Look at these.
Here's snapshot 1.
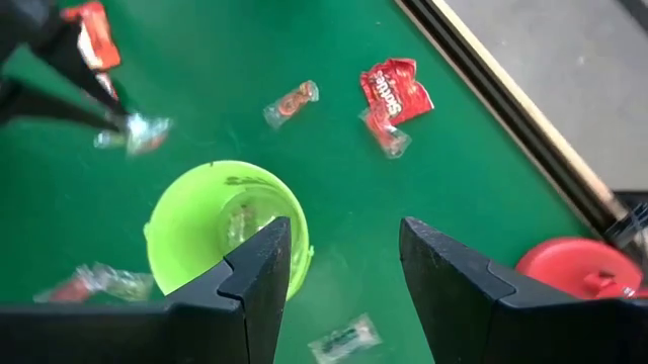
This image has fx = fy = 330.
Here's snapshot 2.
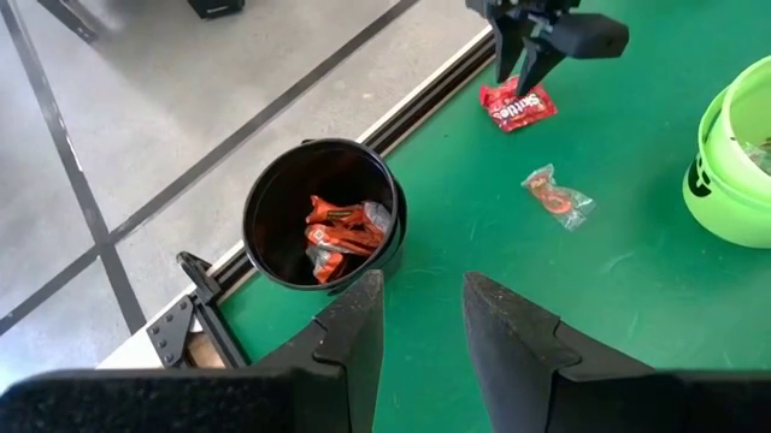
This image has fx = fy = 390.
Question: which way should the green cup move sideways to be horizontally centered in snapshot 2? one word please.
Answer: left

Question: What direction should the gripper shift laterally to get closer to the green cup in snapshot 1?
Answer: left

